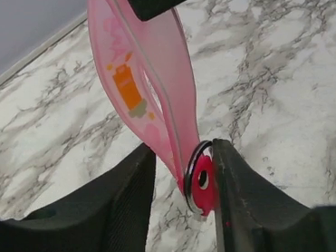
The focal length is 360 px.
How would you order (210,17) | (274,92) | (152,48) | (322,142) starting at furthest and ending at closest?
(210,17) → (274,92) → (322,142) → (152,48)

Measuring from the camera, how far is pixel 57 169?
41.2 cm

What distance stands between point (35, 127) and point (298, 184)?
0.333m

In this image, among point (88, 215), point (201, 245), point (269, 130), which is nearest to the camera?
point (88, 215)

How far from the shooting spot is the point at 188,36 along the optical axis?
55.3cm

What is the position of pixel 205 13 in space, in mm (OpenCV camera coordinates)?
(64, -191, 593)

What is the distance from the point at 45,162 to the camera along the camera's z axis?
42.4 centimetres

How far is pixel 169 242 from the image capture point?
1.038 feet

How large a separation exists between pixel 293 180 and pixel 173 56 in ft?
0.822

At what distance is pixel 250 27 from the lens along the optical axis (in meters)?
0.531

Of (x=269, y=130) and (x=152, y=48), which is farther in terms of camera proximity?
(x=269, y=130)

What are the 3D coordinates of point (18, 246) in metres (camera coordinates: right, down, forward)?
(-0.017, 0.014, 0.043)

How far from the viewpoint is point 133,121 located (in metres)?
0.130

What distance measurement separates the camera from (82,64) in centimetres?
56.3

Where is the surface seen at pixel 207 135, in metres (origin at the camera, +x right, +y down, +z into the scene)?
(0.044, 0.010, 0.394)

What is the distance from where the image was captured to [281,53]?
1.537 ft

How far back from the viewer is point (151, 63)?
112 millimetres

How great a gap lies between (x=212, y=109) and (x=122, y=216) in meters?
0.346

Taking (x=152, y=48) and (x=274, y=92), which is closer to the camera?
(x=152, y=48)

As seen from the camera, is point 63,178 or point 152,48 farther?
point 63,178

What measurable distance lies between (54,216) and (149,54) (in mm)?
57

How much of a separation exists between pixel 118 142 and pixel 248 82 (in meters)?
0.176
